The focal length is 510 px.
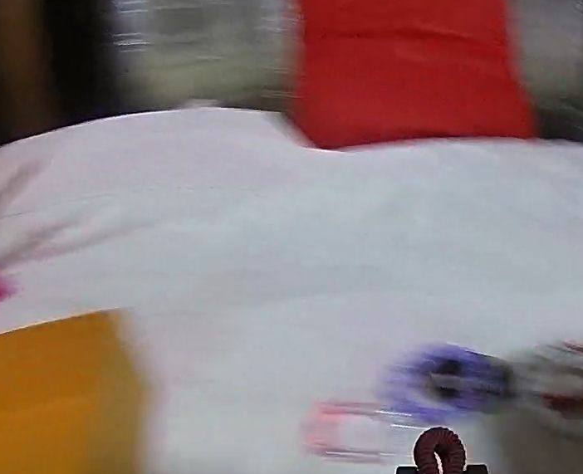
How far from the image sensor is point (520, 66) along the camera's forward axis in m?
0.94

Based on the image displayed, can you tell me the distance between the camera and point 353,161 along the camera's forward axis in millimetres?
661

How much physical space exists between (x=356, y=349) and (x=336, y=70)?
606 mm

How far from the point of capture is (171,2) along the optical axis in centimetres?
93.9

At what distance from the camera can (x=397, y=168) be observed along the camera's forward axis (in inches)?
24.35

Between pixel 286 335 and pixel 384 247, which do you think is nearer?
pixel 286 335

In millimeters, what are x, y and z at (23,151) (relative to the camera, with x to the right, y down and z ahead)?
(-398, -142, 673)

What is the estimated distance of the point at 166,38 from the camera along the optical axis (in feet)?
3.20

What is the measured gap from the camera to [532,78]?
0.95m

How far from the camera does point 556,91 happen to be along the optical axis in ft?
3.14

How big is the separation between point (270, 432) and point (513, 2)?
37.08 inches

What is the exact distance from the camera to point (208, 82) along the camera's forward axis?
102.3 cm

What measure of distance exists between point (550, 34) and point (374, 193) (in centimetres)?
65.6

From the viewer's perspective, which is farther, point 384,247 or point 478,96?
point 478,96

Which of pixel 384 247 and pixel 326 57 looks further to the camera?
pixel 326 57

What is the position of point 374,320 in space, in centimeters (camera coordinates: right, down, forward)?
(5.8, 5.9, 35.5)

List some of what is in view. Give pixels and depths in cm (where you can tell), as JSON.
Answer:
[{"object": "purple bracelet", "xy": [443, 374]}, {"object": "white cloth", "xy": [285, 246], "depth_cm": 47.4}, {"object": "red cloth", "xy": [409, 55], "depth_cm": 81.4}, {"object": "dark red cord bracelet", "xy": [438, 457]}]

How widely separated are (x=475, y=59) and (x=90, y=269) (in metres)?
0.68
